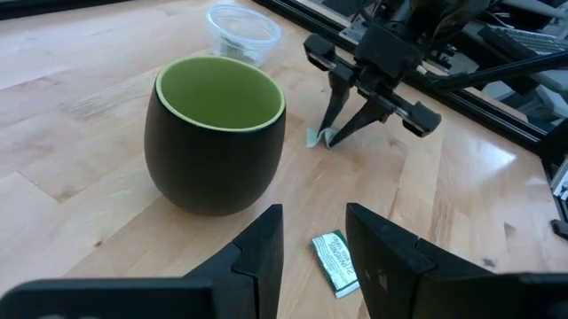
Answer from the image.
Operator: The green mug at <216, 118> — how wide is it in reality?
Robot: 9.2 cm
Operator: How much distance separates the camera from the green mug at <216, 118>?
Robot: 23.9 cm
